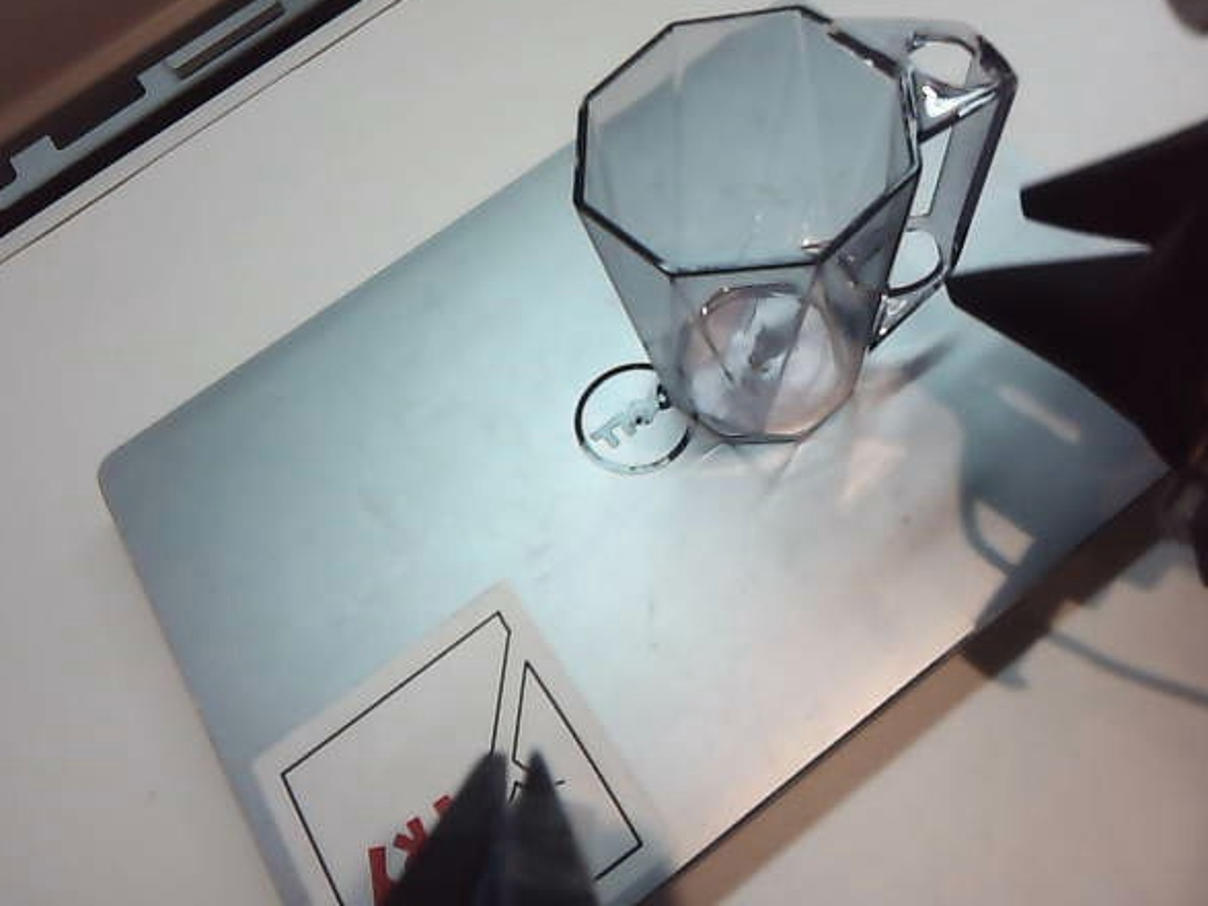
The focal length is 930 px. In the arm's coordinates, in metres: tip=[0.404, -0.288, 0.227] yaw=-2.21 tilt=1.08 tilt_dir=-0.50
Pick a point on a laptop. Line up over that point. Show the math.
Laptop: pixel (405, 477)
Spot straight below the gripper: below the image
Error right in the image ≈ -0.097 m
Error up in the image ≈ 0.125 m
Image right, in the arm's axes = (cos(yaw), sin(yaw)) = (cos(-2.21), sin(-2.21)) = (-0.597, -0.803)
Image up, in the arm's axes = (-sin(yaw), cos(yaw)) = (0.803, -0.597)
Move = error right × image right + error up × image up = -0.097 × (-0.597, -0.803) + 0.125 × (0.803, -0.597) = (0.158, 0.003) m
Goal = tip + move = (0.404, -0.288) + (0.158, 0.003) = (0.562, -0.285) m
Distance to move = √(0.158² + 0.003²) = 0.158 m
Lined up before the move (within 0.02 m)? 0.158 ≥ 0.02, so no
